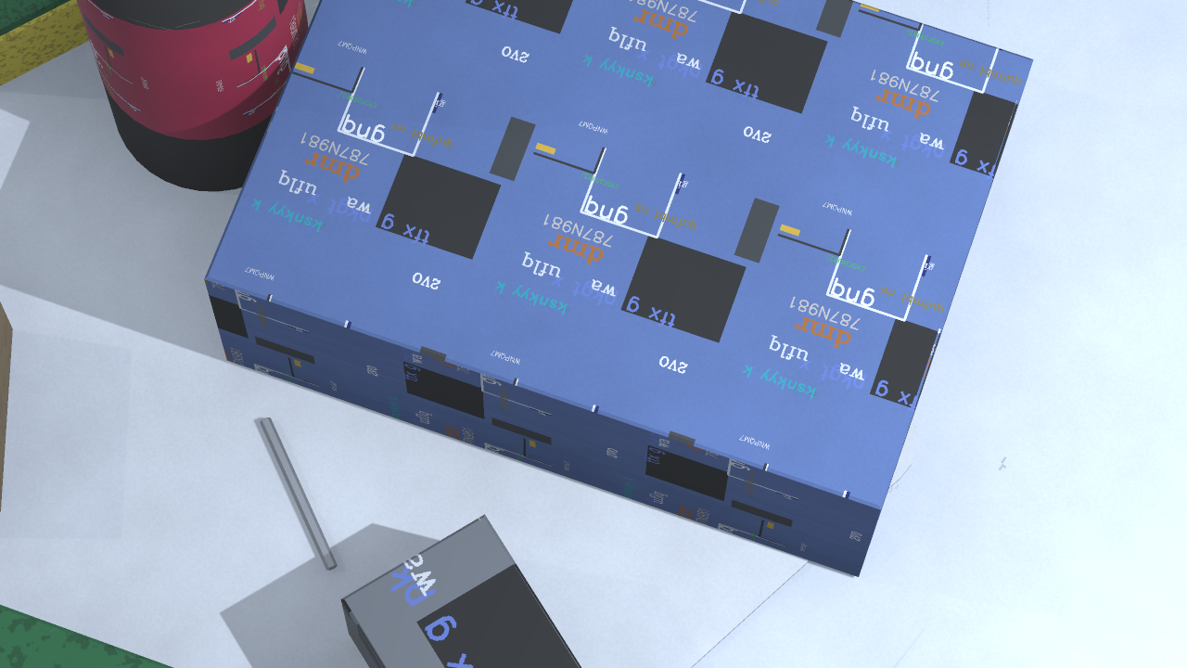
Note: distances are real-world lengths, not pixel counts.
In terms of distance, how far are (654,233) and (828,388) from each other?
0.206 ft

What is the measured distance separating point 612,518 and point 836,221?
0.111 metres

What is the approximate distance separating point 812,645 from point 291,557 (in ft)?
0.483

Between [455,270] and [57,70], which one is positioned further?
[57,70]

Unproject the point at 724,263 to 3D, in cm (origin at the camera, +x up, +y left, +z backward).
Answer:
(1.9, -3.5, -92.1)

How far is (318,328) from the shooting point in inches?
36.41

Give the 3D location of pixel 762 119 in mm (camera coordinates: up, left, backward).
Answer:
(58, -46, -935)

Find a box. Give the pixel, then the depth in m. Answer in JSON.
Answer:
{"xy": [627, 239], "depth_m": 0.923}

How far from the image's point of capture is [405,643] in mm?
918

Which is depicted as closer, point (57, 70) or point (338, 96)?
point (338, 96)

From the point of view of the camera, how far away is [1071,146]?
1011 millimetres

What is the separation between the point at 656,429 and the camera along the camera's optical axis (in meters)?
0.906

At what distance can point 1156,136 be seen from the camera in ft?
3.320

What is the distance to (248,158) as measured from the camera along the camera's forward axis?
38.72 inches

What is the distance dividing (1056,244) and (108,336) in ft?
0.897

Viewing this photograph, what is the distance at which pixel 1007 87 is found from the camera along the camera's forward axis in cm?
93.9

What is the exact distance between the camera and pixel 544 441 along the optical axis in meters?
0.949
